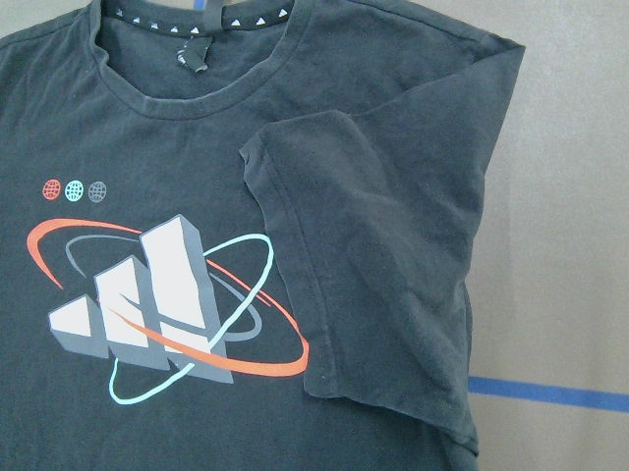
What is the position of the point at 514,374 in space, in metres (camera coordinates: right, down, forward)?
(0.118, 0.084, 0.270)

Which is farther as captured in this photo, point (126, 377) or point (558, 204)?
point (126, 377)

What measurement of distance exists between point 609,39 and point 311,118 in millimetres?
199

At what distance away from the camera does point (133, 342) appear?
339mm

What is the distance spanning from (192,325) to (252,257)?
66 mm

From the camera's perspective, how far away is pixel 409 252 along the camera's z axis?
0.270m

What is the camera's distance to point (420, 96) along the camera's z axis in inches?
12.11

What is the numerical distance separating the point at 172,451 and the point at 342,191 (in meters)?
0.214

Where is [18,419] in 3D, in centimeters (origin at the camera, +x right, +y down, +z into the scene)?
(-23.2, 14.5, 35.3)

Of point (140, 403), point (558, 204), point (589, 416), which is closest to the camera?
point (589, 416)

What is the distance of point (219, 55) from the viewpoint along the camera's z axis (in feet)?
1.195

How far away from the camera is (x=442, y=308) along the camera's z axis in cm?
26.1

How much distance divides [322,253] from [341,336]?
54 millimetres

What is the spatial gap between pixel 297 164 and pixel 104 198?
170 mm

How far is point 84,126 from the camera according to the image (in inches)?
15.16

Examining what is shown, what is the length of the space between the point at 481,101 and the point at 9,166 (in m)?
0.395

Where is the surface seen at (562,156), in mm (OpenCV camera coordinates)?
(155, -49, 285)

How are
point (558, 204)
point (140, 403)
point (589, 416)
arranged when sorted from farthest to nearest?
point (140, 403)
point (558, 204)
point (589, 416)

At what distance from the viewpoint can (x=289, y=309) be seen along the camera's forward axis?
311 millimetres

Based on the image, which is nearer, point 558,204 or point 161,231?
point 558,204

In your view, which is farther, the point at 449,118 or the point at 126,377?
the point at 126,377

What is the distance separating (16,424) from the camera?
0.353 m

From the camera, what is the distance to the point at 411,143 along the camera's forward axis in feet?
0.997
